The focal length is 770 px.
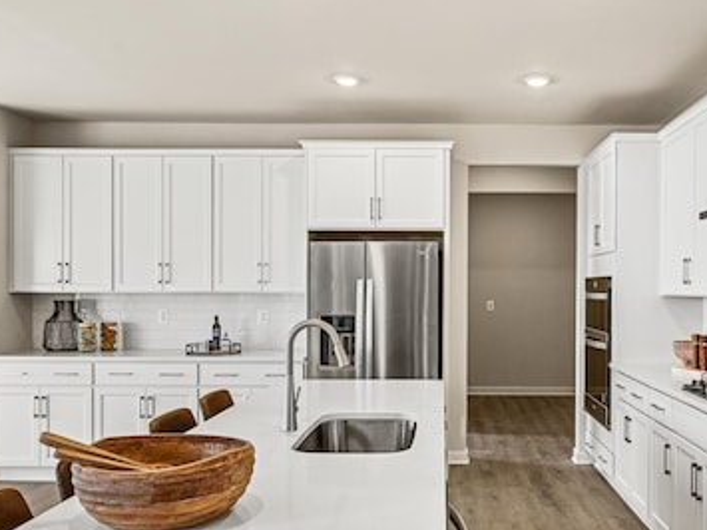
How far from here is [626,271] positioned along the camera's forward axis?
4910mm

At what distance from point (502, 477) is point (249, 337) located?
7.25ft

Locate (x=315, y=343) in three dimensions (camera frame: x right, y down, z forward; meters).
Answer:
(-0.24, 0.54, 5.31)

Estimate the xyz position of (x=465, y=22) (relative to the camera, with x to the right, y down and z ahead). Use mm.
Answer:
(541, -1163, 3677)

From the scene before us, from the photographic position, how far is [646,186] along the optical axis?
16.0 ft

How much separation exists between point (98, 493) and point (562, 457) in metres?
5.14

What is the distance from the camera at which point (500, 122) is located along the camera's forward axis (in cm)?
588

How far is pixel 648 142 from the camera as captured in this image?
488 cm

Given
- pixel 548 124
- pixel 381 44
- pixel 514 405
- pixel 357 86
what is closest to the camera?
pixel 381 44

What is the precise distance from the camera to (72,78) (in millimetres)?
5053

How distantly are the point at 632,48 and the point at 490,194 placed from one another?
5.43 metres

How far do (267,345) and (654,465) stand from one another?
3167 millimetres

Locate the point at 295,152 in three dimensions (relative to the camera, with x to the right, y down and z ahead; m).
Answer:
(-0.40, -0.82, 5.76)

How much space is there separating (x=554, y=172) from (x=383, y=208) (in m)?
3.31

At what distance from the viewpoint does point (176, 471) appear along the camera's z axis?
1.48m

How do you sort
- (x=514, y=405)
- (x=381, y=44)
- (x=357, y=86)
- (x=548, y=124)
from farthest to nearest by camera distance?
(x=514, y=405) → (x=548, y=124) → (x=357, y=86) → (x=381, y=44)

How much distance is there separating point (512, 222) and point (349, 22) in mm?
5998

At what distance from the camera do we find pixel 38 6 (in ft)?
12.4

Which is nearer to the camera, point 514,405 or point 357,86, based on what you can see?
point 357,86

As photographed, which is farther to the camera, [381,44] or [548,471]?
[548,471]

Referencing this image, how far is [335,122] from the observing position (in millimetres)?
6049

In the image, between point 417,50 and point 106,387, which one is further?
point 106,387

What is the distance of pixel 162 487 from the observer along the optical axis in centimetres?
147
